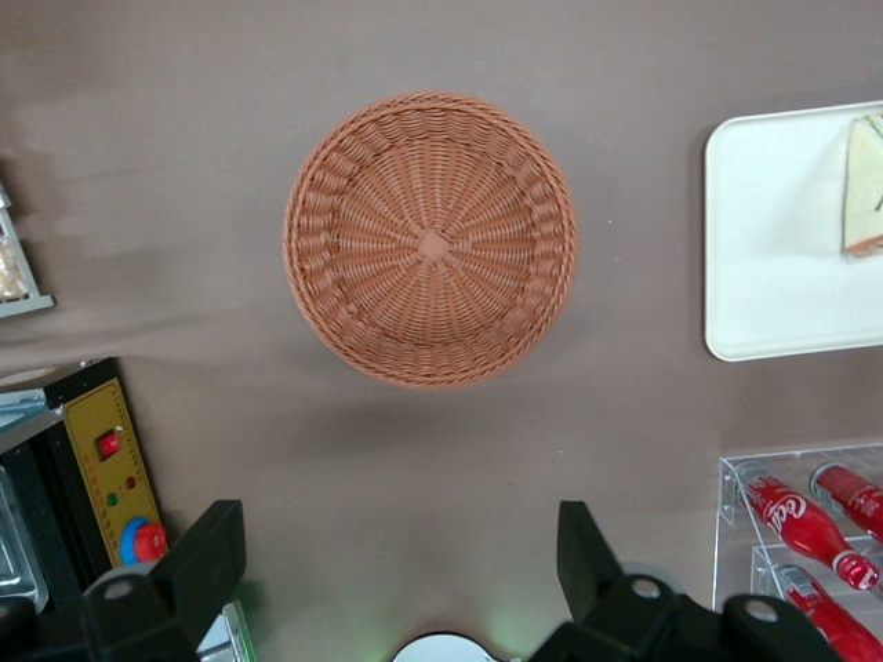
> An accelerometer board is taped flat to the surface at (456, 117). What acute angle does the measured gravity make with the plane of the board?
32 deg.
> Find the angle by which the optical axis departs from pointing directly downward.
12 deg.
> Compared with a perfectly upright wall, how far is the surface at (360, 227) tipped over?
89 deg.
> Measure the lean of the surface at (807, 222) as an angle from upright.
90 deg.
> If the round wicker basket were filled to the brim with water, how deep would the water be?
4.9 cm.
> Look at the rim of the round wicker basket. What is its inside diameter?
27.6 cm.
